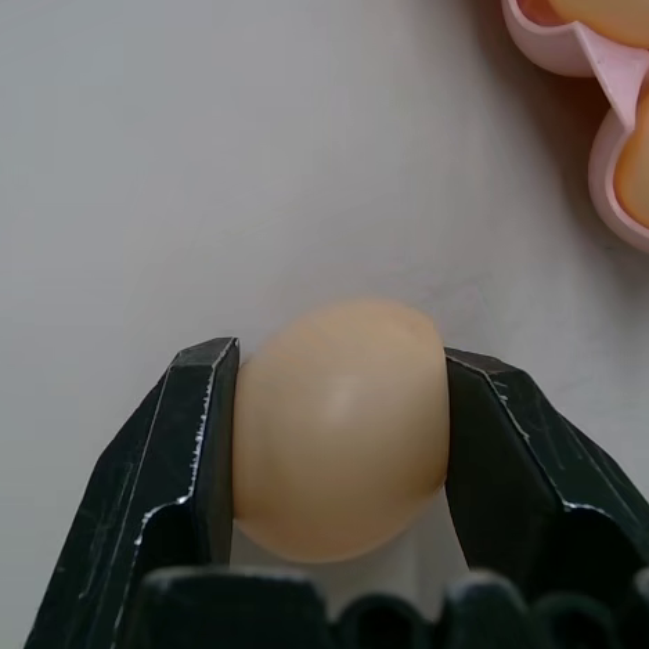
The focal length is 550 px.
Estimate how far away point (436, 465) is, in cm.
8.4
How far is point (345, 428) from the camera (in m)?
0.077
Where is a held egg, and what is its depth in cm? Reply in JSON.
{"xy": [339, 428], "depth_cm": 7.7}
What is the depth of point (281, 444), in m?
0.079
